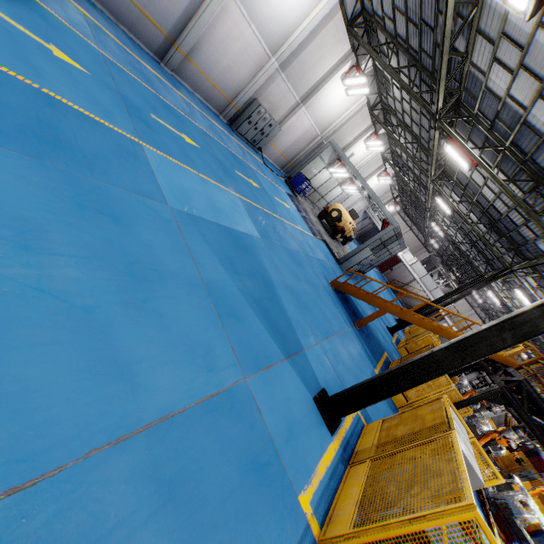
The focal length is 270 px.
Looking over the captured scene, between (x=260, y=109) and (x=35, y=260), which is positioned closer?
(x=35, y=260)

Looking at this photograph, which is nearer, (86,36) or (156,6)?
(86,36)

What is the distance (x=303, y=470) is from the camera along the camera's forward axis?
4.61 metres

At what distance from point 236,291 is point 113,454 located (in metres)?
3.87

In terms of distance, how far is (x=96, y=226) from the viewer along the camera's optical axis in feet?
13.4

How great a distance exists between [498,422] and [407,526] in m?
51.5

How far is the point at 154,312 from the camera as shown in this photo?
4.03m

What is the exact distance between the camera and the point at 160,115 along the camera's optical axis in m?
8.69

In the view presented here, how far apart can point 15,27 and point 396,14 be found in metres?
14.3

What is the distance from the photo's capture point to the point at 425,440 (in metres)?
5.07

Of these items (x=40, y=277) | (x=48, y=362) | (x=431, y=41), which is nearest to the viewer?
(x=48, y=362)

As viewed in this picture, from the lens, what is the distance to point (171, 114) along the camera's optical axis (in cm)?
955

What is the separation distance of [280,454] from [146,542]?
237cm

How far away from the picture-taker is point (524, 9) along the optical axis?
5.29 metres

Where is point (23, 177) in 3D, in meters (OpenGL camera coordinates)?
(-3.30, 1.26, -3.61)

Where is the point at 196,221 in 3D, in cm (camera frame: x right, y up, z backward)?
(-183, 123, -661)

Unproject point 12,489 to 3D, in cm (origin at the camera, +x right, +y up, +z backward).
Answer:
(-195, -163, -204)

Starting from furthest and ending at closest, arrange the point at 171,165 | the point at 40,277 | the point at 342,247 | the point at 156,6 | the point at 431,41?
the point at 342,247
the point at 431,41
the point at 156,6
the point at 171,165
the point at 40,277

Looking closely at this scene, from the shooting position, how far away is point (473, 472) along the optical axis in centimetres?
453

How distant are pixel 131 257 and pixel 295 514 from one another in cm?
454

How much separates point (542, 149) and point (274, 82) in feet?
42.3

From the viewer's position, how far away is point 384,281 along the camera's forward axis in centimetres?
4316

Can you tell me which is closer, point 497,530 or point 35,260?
point 35,260
